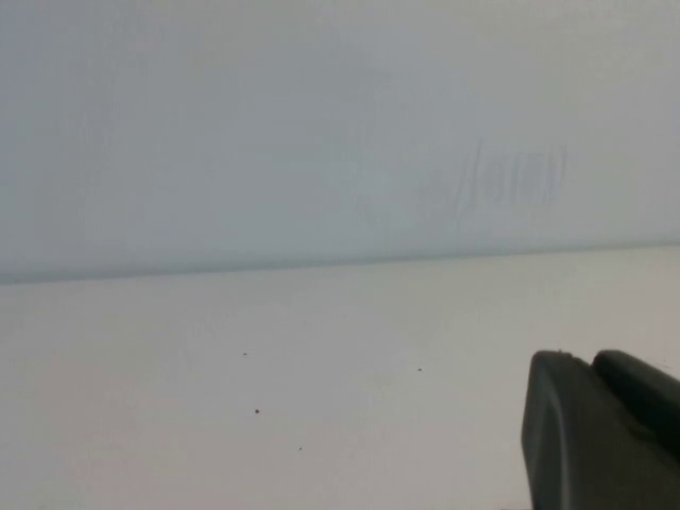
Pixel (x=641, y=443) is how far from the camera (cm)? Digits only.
7.8
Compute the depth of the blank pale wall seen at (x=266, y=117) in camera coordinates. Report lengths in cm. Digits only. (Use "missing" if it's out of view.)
60.9
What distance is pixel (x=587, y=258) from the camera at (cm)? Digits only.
66.9
